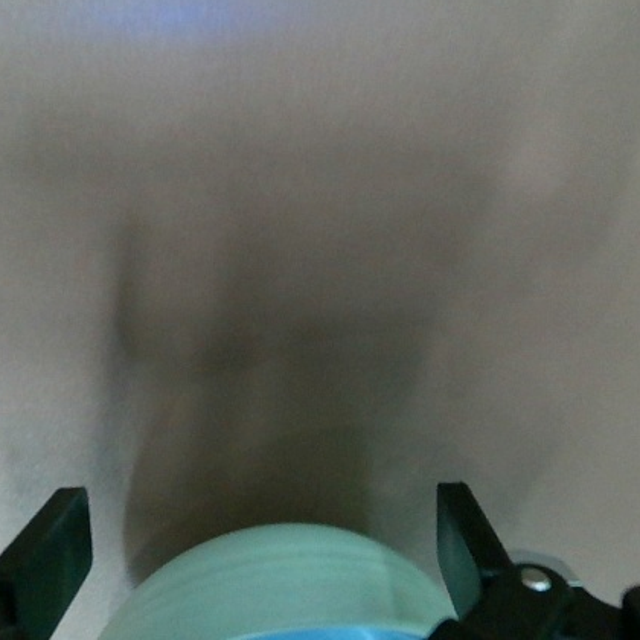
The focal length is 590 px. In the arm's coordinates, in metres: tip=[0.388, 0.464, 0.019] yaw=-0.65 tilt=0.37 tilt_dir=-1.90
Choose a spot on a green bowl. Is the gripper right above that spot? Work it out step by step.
Green bowl: pixel (279, 572)
Where the gripper would land: (266, 491)
Error right in the picture ≈ 0.002 m
Error up in the picture ≈ -0.004 m
Picture right, in the arm's axes = (cos(yaw), sin(yaw)) = (cos(-0.65), sin(-0.65)) = (0.796, -0.605)
Picture up, in the arm's axes = (-sin(yaw), cos(yaw)) = (0.605, 0.796)
Move = error right × picture right + error up × picture up = 0.002 × (0.796, -0.605) + (-0.004) × (0.605, 0.796) = (-0.001, -0.004) m
Goal = tip + move = (0.388, 0.464) + (-0.001, -0.004) = (0.387, 0.460) m
Distance to move = √((-0.001)² + (-0.004)²) = 0.004 m
Lined up (within 0.02 m)? 0.004 < 0.02, so yes
